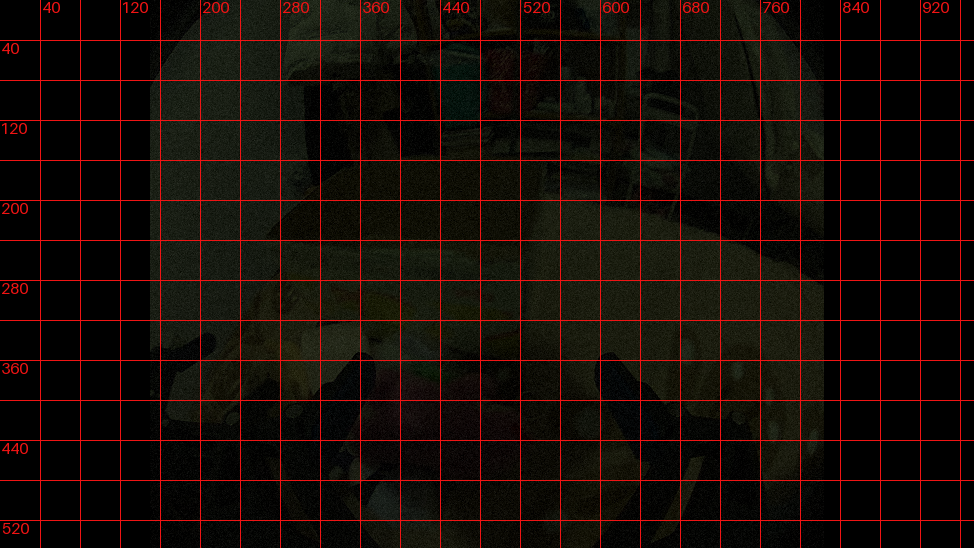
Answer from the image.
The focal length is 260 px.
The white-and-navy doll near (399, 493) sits ten centimetres from the camera.
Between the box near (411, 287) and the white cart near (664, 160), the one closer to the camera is the box.
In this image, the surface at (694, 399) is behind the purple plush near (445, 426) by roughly four centimetres.
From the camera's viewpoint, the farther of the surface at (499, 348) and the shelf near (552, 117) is the shelf near (552, 117).
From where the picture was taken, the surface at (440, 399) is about thirteen centimetres away.
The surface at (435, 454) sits twelve centimetres from the camera.
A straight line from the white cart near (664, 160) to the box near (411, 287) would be eighty-eight centimetres long.
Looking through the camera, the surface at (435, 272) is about fifteen centimetres away.
